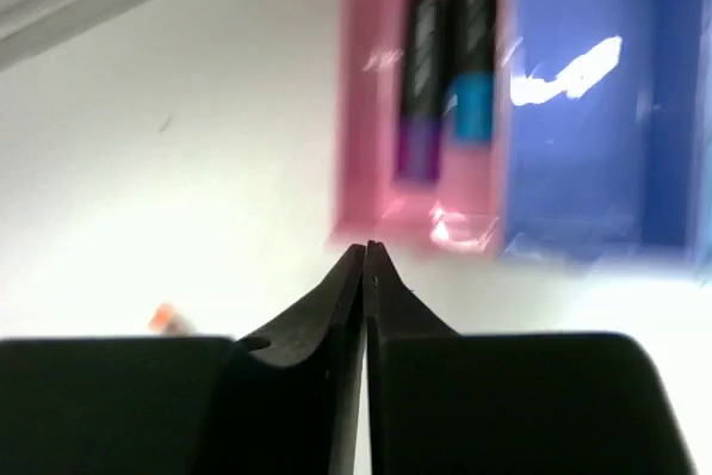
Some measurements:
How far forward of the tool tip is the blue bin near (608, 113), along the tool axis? 10.3 centimeters forward.
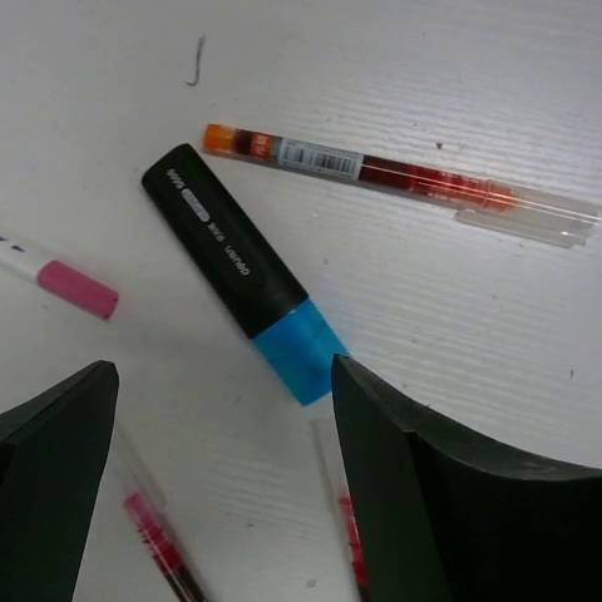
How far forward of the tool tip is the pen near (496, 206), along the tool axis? 5.6 centimeters forward.
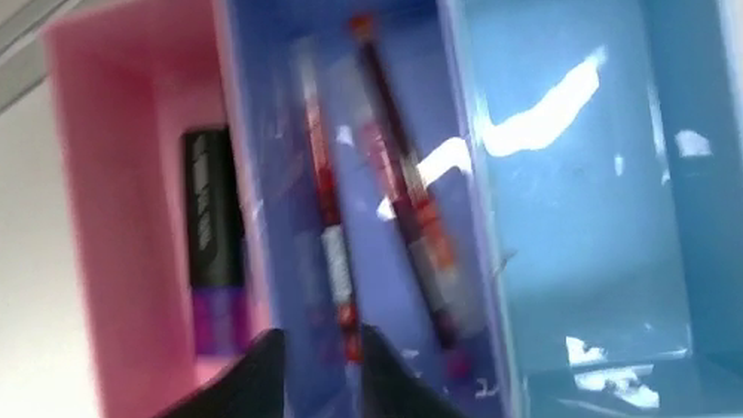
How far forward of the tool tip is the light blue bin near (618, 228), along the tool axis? 7.6 centimeters forward.
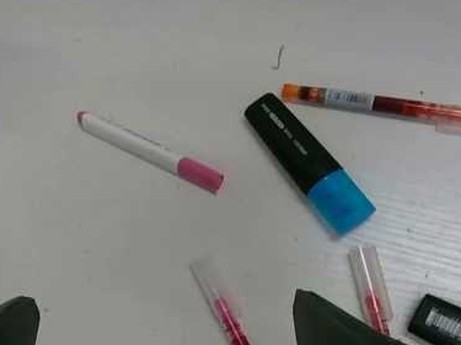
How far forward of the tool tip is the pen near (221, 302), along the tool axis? 7.9 centimeters forward.
